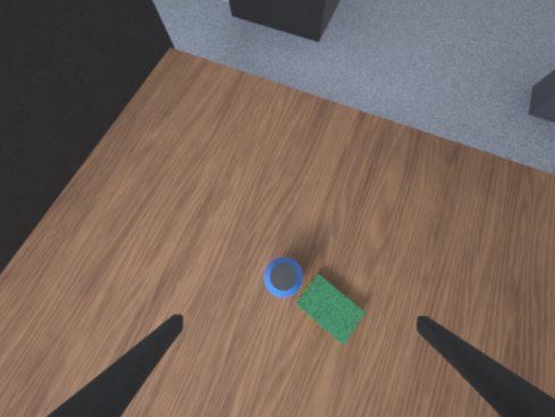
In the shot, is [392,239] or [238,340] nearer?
[238,340]

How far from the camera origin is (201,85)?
1.632ft

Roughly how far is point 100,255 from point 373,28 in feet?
5.746

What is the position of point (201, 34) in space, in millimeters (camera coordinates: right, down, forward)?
(-454, -1046, 1378)

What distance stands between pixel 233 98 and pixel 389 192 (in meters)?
0.372

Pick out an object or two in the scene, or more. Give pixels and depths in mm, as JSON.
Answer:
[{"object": "sponge", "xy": [329, 308], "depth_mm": 325}, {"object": "bottle", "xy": [283, 277], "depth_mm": 244}]

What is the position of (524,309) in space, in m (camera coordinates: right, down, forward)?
(0.393, 0.160, 0.348)

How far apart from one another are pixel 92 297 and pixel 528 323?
0.696m

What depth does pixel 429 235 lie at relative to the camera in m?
0.387

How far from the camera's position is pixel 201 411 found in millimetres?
322

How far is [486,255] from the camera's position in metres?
0.375

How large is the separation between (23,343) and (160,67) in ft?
1.856

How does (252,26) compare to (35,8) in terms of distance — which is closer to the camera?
(35,8)

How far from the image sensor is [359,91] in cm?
122.4

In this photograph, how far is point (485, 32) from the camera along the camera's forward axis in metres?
1.330

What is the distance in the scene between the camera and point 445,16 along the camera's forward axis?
1376 mm

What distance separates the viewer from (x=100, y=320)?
362 millimetres

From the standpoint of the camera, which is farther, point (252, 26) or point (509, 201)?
point (252, 26)
